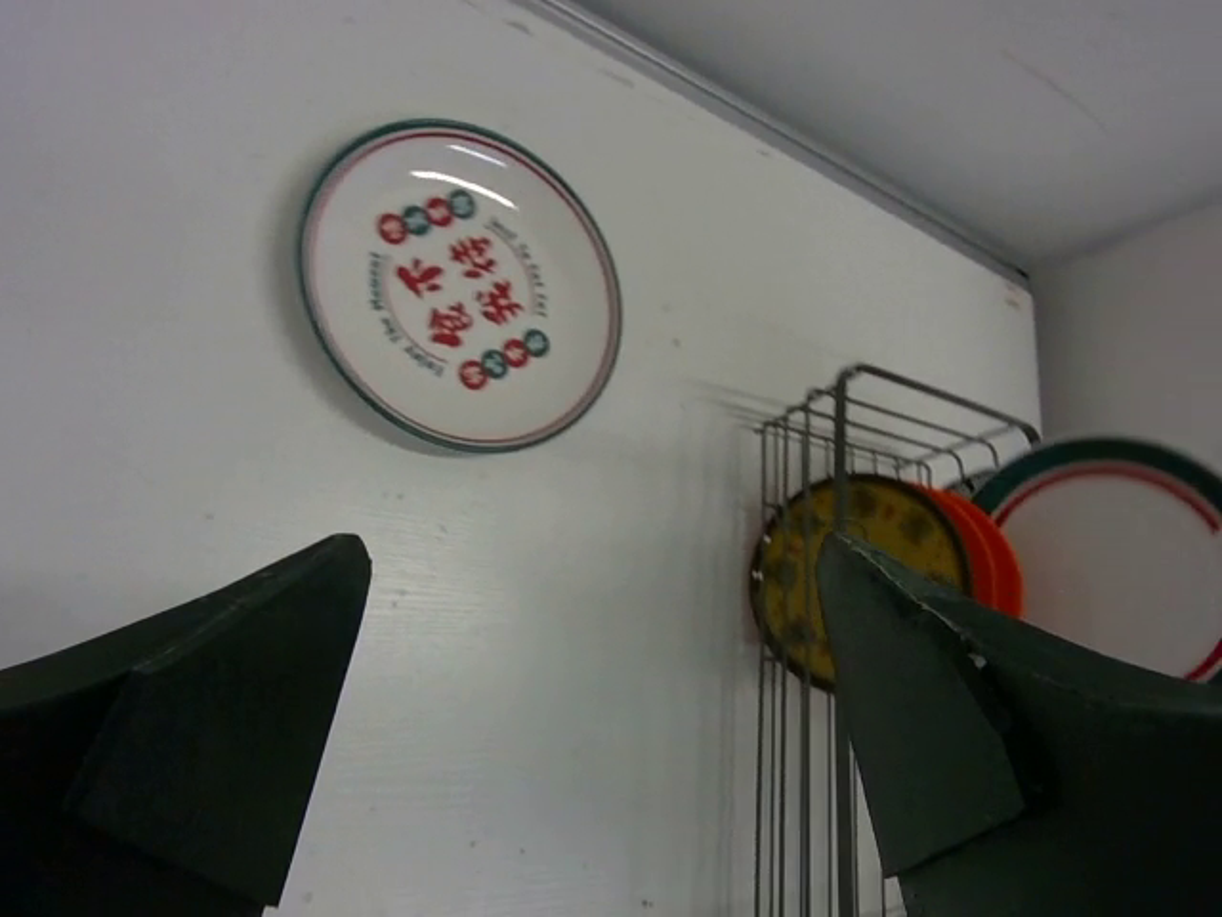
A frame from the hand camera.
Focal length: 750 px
If you push the yellow plate at <892, 514> toward the centre of the photo, on which side of it are you, right or left?
Answer:
right
Pulling the yellow plate at <892, 514> to centre it in the picture: is the trailing edge its left or right side?
Answer:
right
